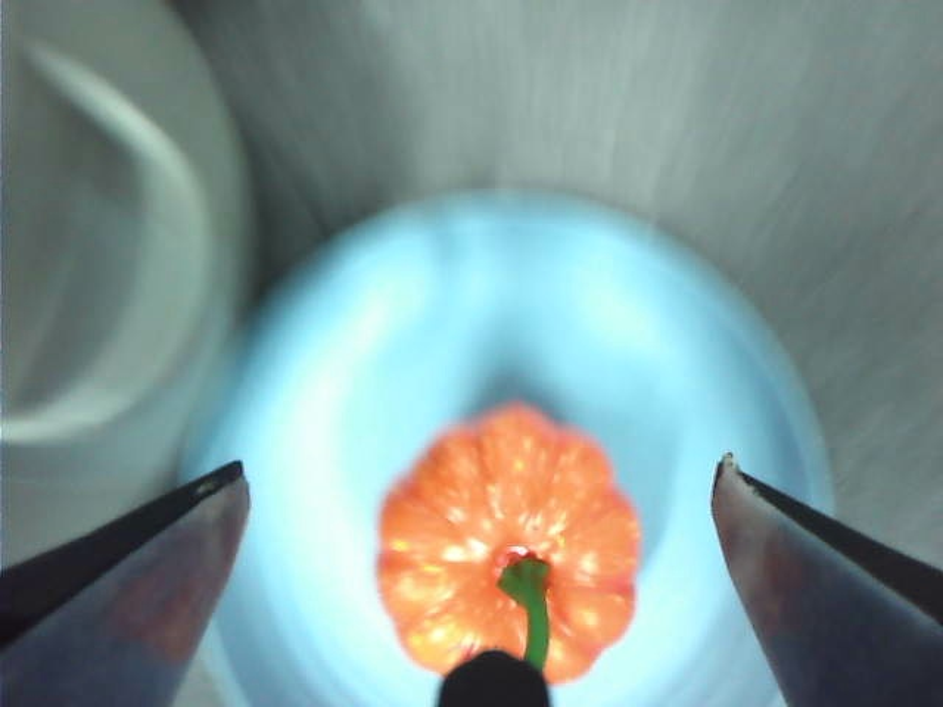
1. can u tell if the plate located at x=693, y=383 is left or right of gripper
Right.
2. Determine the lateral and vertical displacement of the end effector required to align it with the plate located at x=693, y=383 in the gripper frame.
Right: 2.9 in and down: 0.8 in.
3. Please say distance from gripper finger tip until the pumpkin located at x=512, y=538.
1.8 in.
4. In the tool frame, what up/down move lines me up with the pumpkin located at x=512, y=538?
Down: 1.4 in.
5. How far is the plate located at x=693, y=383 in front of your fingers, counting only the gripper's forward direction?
3.7 in.
